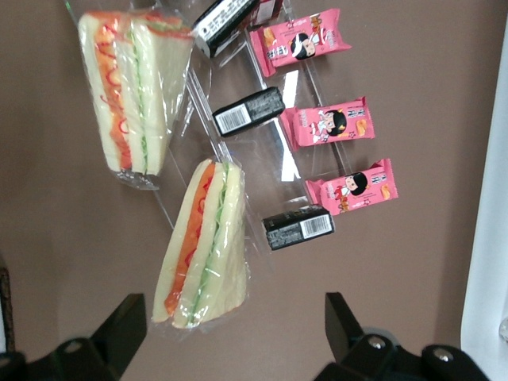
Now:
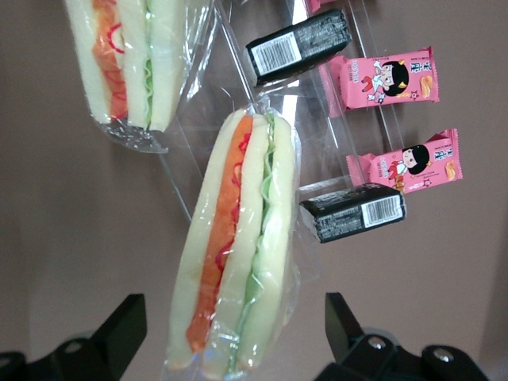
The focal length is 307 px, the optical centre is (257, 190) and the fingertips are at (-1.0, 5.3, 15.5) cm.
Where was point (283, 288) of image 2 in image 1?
[225, 277]
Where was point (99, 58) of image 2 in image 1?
[113, 136]
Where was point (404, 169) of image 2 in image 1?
[347, 191]
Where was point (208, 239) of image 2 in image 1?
[180, 247]
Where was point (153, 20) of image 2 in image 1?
[145, 118]
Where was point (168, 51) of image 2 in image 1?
[155, 133]
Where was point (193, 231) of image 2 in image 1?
[171, 242]
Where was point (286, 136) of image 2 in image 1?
[236, 178]
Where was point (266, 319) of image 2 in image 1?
[212, 295]
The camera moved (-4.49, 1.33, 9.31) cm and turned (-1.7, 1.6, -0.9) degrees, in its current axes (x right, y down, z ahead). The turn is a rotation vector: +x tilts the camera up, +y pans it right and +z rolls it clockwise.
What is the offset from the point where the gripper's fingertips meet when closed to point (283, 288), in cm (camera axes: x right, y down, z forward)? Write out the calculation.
Same point in image 1: (225, 277)
Lens distortion: small
Corrected for the turn = (225, 277) rotated by (1.7, -1.6, 0.9) degrees = (215, 267)
Shift in x = 215 - 283 = -68 px
Pixels from centre = 215 - 257 = -42 px
Depth = (focal length * move right - pixels from centre * move ahead) / shift = (307 * (-4.49) - (-42) * 9.31) / (-68) = (-1378.43 - (-391.02)) / (-68) = -987.41 / (-68) = 14.5 cm
Right of the camera = (x - centre x) * depth / focal length = (283 - 257) * 14.5 / 307 = 1.2 cm
Down from the camera = (y - centre y) * depth / focal length = (288 - 190) * 14.5 / 307 = 4.6 cm
From the fingertips = (right, down, depth) - fingertips = (1.2, 4.6, 14.5) - (-1.0, 5.3, 15.5) = (2.2, -0.7, -1.0) cm
Is that point where the fingertips would close? maybe
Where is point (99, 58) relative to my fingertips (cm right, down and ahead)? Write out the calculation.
Same point in image 1: (113, 136)
Lens distortion: small
Corrected for the turn = (113, 136) rotated by (1.7, -1.6, 0.9) degrees = (102, 123)
Shift in y = 123 - 58 = 65 px
Pixels from centre = 123 - 190 = -67 px
Depth = (focal length * move down - pixels from centre * move ahead) / shift = (307 * 1.33 - (-67) * 9.31) / 65 = (408.31 - (-623.77)) / 65 = 1032.08 / 65 = 15.9 cm
Right of the camera = (x - centre x) * depth / focal length = (99 - 257) * 15.9 / 307 = -8.2 cm
Down from the camera = (y - centre y) * depth / focal length = (58 - 190) * 15.9 / 307 = -6.8 cm
From the fingertips = (right, down, depth) - fingertips = (-8.2, -6.8, 15.9) - (-1.0, 5.3, 15.5) = (-7.2, -12.1, 0.4) cm
Is that point where the fingertips would close? no
